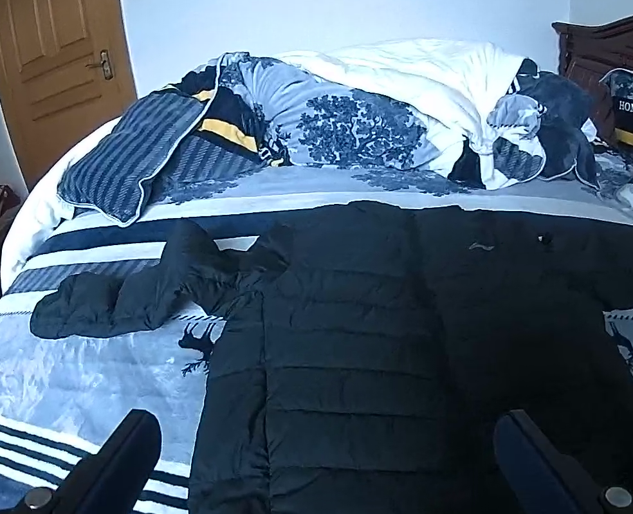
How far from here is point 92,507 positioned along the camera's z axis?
63mm

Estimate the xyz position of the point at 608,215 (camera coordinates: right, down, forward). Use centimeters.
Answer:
(68.9, -11.8, 74.3)

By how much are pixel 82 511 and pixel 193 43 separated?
6.997 feet

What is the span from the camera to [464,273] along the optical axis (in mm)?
540

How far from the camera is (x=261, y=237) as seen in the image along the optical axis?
67.2 cm

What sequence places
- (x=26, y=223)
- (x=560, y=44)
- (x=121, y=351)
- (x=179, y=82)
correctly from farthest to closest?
(x=560, y=44) > (x=179, y=82) > (x=26, y=223) > (x=121, y=351)

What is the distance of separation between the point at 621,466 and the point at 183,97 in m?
1.21

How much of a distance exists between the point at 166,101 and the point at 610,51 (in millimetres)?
1844

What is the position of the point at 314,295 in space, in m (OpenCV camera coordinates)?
(-0.003, 0.051, 0.516)

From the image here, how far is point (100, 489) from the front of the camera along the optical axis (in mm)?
68

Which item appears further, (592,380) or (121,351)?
(121,351)

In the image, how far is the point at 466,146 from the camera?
2.930 ft

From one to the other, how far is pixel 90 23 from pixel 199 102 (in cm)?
140.9

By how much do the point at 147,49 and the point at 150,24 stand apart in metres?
0.14

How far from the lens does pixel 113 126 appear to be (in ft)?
3.38

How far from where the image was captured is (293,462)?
32.1cm

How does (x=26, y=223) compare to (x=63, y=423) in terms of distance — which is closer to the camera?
(x=63, y=423)

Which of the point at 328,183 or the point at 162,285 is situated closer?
the point at 162,285

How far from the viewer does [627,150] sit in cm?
100.2

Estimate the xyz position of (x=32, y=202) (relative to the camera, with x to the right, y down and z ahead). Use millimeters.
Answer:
(-802, -175, 899)

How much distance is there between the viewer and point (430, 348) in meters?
0.42

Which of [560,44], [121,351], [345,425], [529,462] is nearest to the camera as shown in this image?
[529,462]

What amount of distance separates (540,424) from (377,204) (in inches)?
18.49
